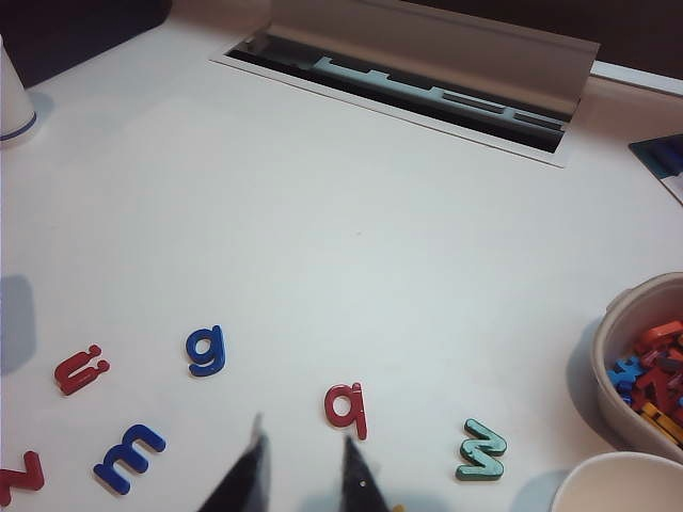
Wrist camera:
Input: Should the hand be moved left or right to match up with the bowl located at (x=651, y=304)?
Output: right
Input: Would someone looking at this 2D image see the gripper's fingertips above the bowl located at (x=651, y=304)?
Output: no
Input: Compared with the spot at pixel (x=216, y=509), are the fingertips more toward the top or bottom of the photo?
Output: top
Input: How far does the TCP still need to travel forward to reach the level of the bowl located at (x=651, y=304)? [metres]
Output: 0.17 m
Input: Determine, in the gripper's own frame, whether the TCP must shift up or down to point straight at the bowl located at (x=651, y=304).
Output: down
